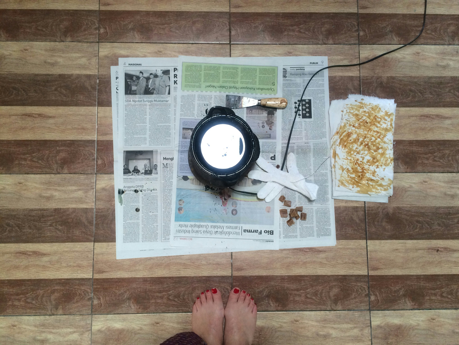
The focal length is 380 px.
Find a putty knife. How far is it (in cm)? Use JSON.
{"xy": [254, 101], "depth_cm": 112.1}
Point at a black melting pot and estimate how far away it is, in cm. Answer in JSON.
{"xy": [222, 148], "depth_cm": 102.9}
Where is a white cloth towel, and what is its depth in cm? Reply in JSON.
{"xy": [362, 148], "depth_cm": 112.6}
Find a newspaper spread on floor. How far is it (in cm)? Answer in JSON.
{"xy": [163, 154], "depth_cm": 112.4}
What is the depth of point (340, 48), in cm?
115.7
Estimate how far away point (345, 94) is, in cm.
114.7
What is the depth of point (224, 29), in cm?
115.1
